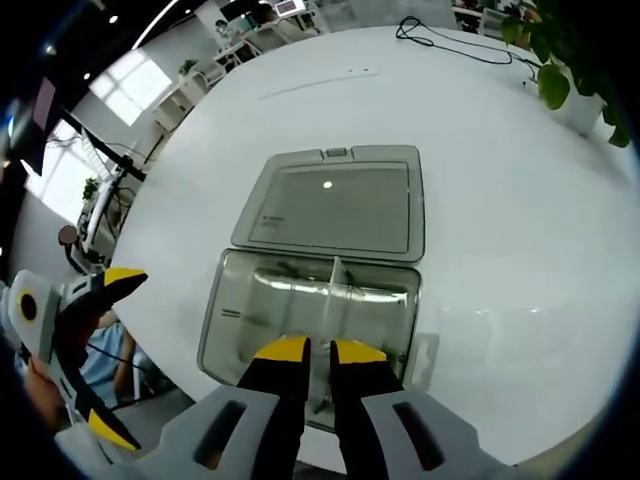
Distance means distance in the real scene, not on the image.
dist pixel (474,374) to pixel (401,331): 0.08m.
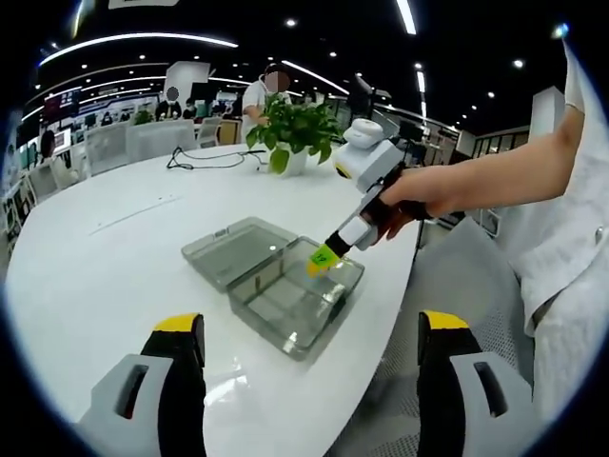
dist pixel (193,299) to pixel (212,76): 6.02m.
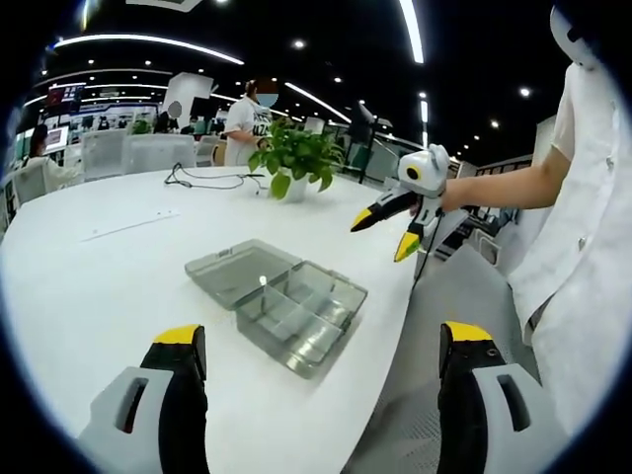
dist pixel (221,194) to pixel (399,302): 0.66m.
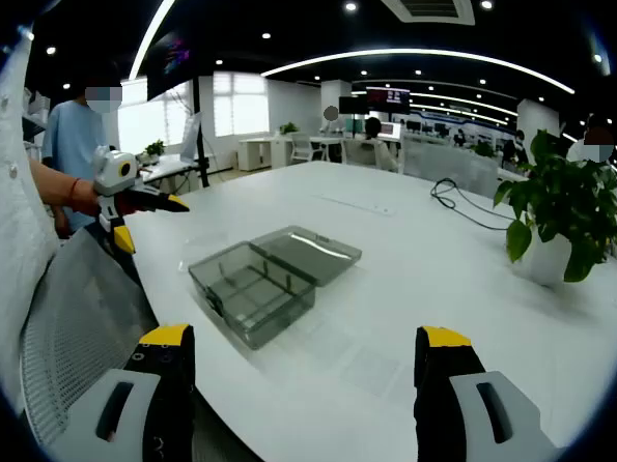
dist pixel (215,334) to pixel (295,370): 0.11m.
